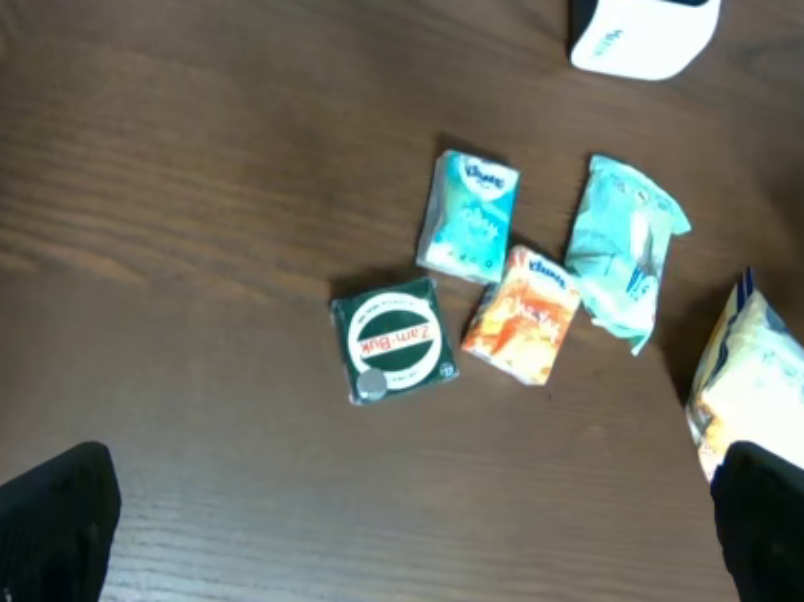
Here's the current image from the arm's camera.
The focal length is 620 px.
In this image, is the snack bag seen at [530, 305] less than 14 cm from the tips of the fingers? Format: JSON
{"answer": false}
How far must I push the gripper forward so the fingertips line up with the tissue packet seen at [627, 221] in cm? Format: JSON
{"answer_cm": 29.9}
Is the tissue packet seen at [627, 221] leftward or rightward of the gripper? Format: JSON
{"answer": "right"}
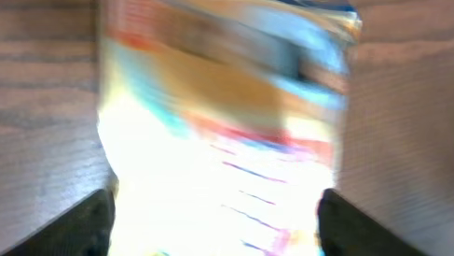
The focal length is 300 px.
In this image, is the snack bag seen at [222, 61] less than 4 cm from the tips of the fingers? Format: JSON
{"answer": false}
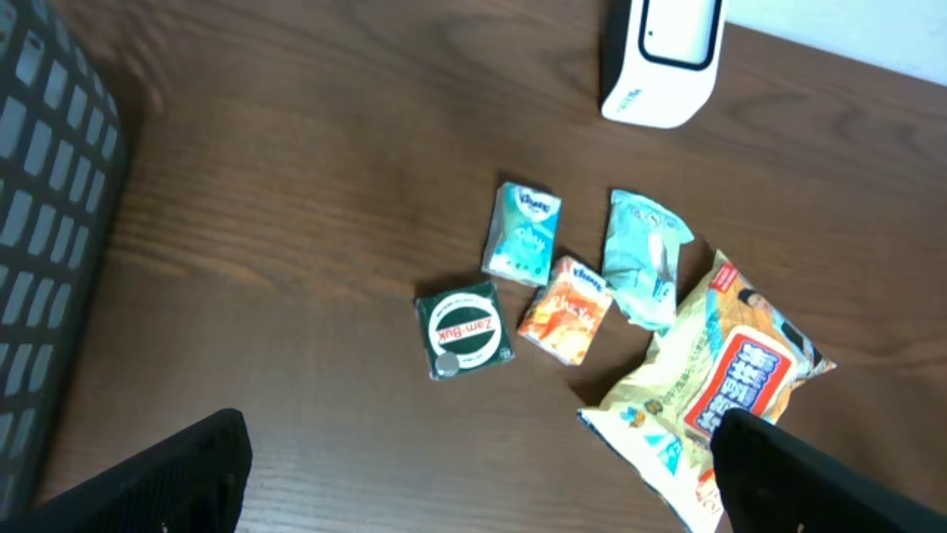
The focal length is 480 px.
In this image, is the snack bag seen at [731, 360] less than 20 cm from the tips of the fingers? Format: JSON
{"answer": false}
